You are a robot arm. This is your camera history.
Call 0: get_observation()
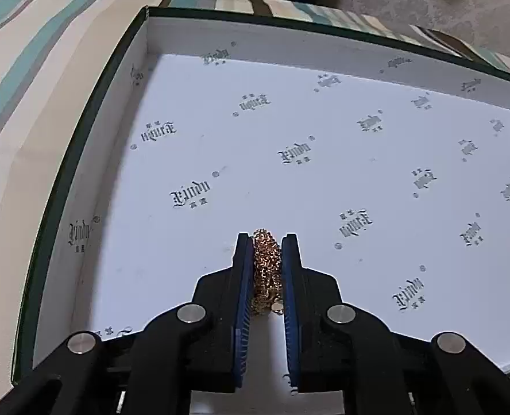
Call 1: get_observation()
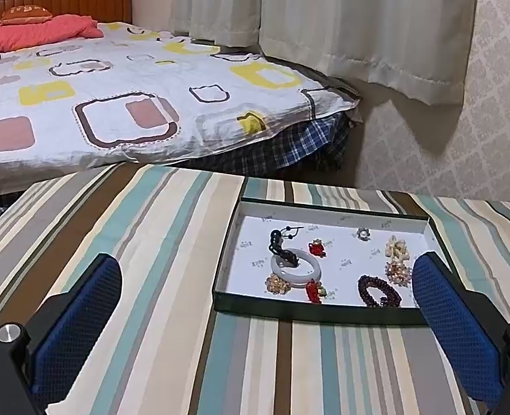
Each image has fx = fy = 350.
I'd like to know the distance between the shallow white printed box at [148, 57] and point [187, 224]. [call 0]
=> 5.0 inches
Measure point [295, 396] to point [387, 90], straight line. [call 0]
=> 8.0 inches
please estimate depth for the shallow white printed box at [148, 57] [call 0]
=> 8.2 inches
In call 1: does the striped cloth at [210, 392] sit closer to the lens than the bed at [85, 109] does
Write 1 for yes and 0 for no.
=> 1
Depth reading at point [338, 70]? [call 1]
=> 42.9 inches
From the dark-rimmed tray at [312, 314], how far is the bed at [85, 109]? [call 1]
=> 29.1 inches
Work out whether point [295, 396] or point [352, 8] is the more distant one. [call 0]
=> Point [352, 8]
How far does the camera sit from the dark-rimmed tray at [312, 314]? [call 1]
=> 15.9 inches
